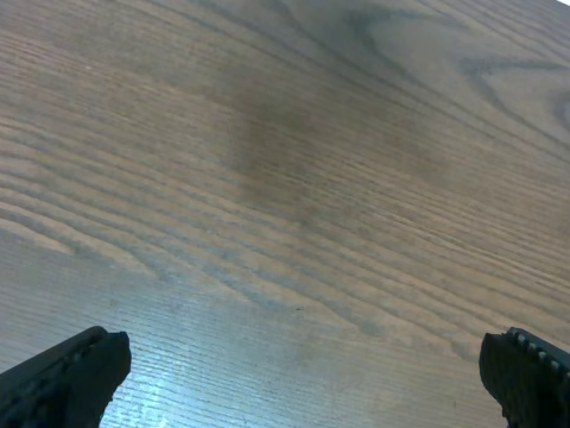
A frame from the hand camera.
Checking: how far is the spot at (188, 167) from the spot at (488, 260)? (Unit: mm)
262 mm

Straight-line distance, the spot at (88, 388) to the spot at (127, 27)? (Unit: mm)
298 mm

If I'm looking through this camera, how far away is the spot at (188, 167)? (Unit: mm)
300 mm

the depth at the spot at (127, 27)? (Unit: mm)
306 mm

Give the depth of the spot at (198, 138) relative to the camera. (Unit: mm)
304 mm

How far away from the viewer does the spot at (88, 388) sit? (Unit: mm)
84 mm

